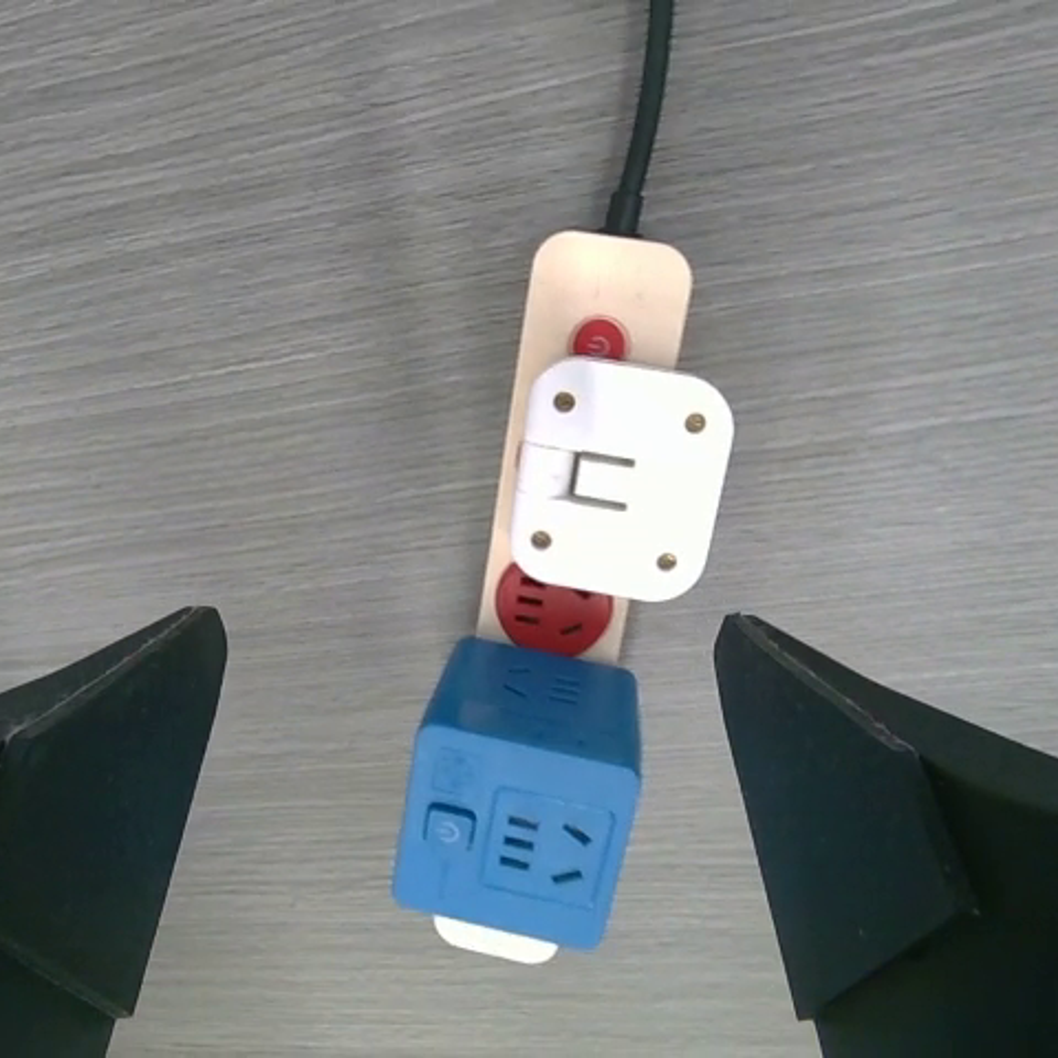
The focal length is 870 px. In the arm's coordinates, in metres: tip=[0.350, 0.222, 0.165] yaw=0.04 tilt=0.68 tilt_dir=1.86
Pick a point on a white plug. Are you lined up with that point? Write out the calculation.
White plug: at (622, 479)
Spot straight below the gripper: (539, 515)
Gap right in the picture ~ 0.023 m
Gap up in the picture ~ 0.011 m
Picture right, in the arm's axes = (cos(yaw), sin(yaw)) = (cos(0.04), sin(0.04)) = (0.999, 0.040)
Picture up, in the arm's axes = (-sin(yaw), cos(yaw)) = (-0.040, 0.999)
Move = gap right * picture right + gap up * picture up = 0.023 * (0.999, 0.040) + 0.011 * (-0.040, 0.999) = (0.023, 0.012) m
Target = tip + move = (0.350, 0.222) + (0.023, 0.012) = (0.373, 0.234) m
Length of the move = sqrt(0.023**2 + 0.012**2) = 0.026 m
Lined up (within 0.02 m)? 0.026 >= 0.02, so no
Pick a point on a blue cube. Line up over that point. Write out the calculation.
Blue cube: at (521, 794)
Spot straight below the gripper: (539, 515)
Gap right in the picture ~ 0.002 m
Gap up in the picture ~ -0.065 m
Picture right, in the arm's axes = (cos(yaw), sin(yaw)) = (cos(0.04), sin(0.04)) = (0.999, 0.040)
Picture up, in the arm's axes = (-sin(yaw), cos(yaw)) = (-0.040, 0.999)
Move = gap right * picture right + gap up * picture up = 0.002 * (0.999, 0.040) + (-0.065) * (-0.040, 0.999) = (0.005, -0.065) m
Target = tip + move = (0.350, 0.222) + (0.005, -0.065) = (0.355, 0.157) m
Length of the move = sqrt(0.005**2 + (-0.065)**2) = 0.065 m
Lined up to begin with (within 0.02 m)? 0.065 >= 0.02, so no
